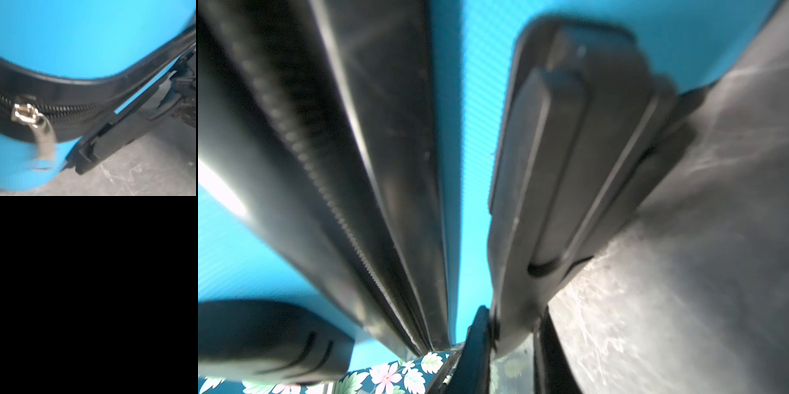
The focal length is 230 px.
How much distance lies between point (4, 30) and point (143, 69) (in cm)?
7.7

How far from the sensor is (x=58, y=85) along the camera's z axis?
9.5cm

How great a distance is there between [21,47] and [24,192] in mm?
133

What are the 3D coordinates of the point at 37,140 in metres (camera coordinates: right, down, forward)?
(-0.030, 0.020, 0.112)

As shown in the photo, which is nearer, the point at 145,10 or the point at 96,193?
the point at 145,10

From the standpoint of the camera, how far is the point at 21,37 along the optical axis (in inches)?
3.27

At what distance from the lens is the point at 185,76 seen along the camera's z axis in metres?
0.245

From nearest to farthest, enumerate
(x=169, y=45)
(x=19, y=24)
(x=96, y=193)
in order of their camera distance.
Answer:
(x=19, y=24) < (x=169, y=45) < (x=96, y=193)

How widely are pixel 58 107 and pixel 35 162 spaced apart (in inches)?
1.79

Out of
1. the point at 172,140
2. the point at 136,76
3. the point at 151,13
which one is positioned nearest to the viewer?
the point at 151,13

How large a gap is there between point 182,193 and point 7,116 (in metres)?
0.201

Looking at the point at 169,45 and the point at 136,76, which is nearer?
the point at 136,76

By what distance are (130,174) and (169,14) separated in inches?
6.17

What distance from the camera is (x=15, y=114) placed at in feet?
0.323

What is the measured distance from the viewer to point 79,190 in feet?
0.668

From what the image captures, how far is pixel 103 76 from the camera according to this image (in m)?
0.107

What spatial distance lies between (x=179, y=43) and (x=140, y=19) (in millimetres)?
68

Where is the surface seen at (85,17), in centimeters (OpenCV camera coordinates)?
(-0.5, -2.6, 8.2)

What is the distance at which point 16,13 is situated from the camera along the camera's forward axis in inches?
3.07

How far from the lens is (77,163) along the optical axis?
15.8 centimetres

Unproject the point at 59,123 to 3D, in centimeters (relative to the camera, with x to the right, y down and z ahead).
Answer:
(-1.8, 1.1, 10.9)

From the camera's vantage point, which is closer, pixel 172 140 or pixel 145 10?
pixel 145 10

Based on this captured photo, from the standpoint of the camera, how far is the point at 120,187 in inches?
8.87
